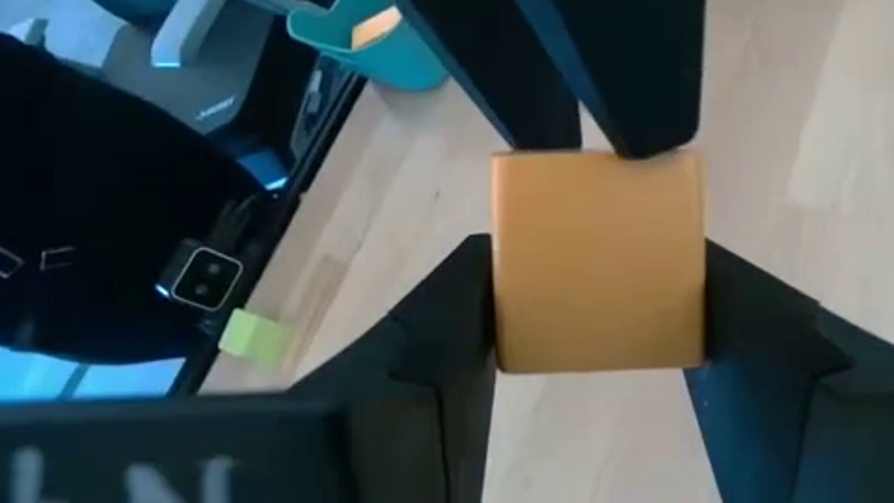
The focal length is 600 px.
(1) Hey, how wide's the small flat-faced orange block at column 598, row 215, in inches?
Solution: 1.2 inches
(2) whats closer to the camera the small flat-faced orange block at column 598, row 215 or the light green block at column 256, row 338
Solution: the small flat-faced orange block
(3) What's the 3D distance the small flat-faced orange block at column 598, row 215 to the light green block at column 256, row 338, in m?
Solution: 0.425 meters
